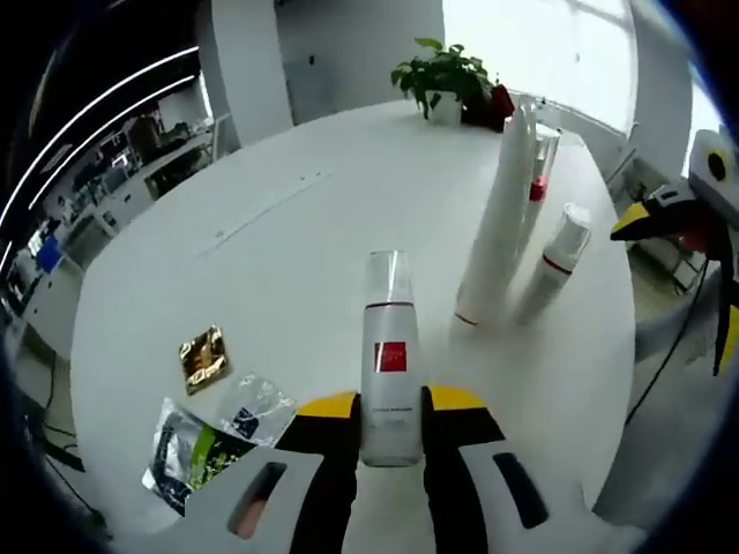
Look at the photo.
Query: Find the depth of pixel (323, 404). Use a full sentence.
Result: Measured from the camera, pixel (323, 404) is 3.4 inches away.
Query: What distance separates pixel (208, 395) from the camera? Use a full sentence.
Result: The camera sees pixel (208, 395) at a depth of 6.9 inches.
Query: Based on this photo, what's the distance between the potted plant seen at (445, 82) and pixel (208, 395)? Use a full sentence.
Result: As the crow flies, the potted plant seen at (445, 82) to pixel (208, 395) is 37.4 inches.
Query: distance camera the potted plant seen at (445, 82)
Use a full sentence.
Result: From where the picture was taken, the potted plant seen at (445, 82) is about 23.4 inches away.
